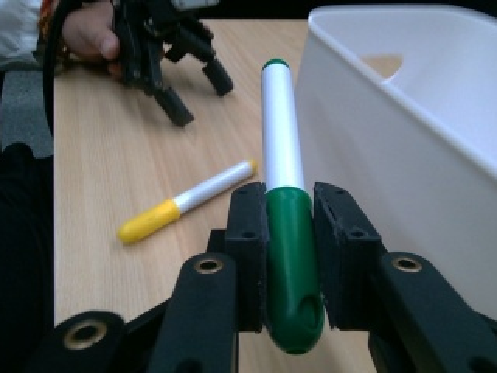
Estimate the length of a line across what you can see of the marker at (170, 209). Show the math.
Actual span ≈ 13.3 cm
Edge pixels: (120, 237), (255, 163)
Apparent span = sqrt((255 - 120)^2 + (237 - 163)^2) = 154 px
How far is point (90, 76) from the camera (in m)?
0.396
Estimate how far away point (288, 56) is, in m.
0.512
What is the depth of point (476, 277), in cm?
14.8
